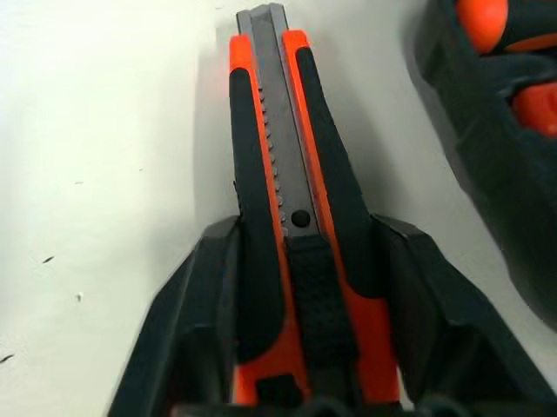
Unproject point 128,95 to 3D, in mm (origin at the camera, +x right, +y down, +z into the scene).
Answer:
(-53, -41, 121)

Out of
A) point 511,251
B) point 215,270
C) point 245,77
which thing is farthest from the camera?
point 245,77

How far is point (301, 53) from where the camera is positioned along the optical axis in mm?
118

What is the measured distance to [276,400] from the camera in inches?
2.93

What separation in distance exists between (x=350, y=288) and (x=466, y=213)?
0.045m

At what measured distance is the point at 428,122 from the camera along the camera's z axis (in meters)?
0.114

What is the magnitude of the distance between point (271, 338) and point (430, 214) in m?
0.056

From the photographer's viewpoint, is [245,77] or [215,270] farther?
[245,77]

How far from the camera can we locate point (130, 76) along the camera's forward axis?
123 mm

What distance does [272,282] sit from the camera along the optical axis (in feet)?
0.273

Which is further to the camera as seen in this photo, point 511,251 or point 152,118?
point 152,118

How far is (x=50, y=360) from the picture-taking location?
0.297ft

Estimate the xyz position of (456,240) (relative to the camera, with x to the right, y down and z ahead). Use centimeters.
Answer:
(5.0, 0.8, 9.5)

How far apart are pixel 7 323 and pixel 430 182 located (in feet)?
0.419

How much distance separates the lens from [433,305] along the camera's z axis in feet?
0.206

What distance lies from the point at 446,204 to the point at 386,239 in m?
0.028

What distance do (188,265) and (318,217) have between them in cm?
3.7

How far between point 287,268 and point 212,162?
0.042 meters

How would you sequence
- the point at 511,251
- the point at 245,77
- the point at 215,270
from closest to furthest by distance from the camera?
1. the point at 215,270
2. the point at 511,251
3. the point at 245,77

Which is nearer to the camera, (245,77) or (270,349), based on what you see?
(270,349)

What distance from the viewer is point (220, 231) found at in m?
0.087

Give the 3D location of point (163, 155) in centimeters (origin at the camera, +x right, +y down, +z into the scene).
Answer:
(-3.7, -1.8, 11.1)

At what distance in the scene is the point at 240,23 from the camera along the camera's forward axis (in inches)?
5.15
